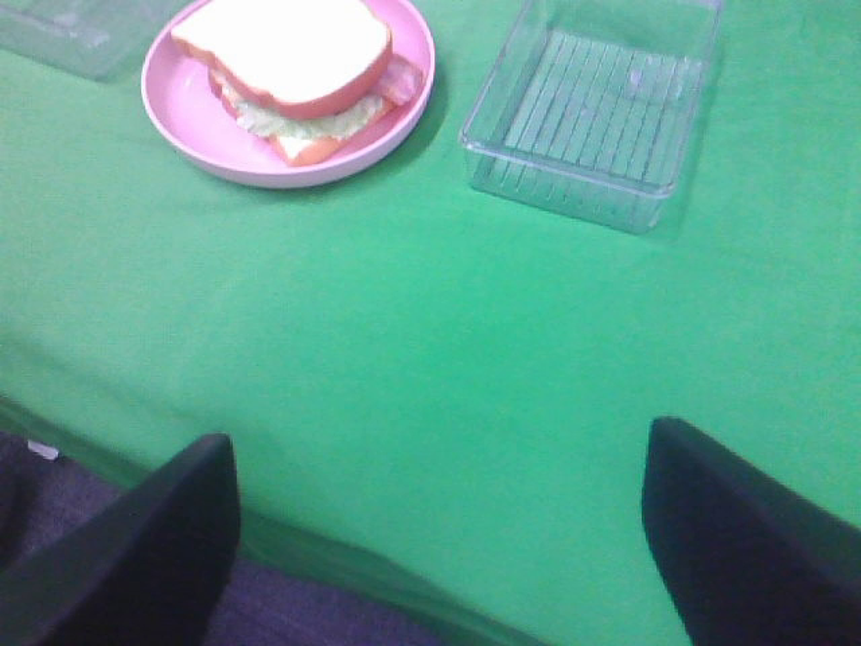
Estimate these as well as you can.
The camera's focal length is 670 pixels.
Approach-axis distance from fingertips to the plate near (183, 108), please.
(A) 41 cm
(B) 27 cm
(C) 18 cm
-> A
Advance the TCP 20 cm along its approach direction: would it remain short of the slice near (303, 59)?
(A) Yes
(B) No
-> A
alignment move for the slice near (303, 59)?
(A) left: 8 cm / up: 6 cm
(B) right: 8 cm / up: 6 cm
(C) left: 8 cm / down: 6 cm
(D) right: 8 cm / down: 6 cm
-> A
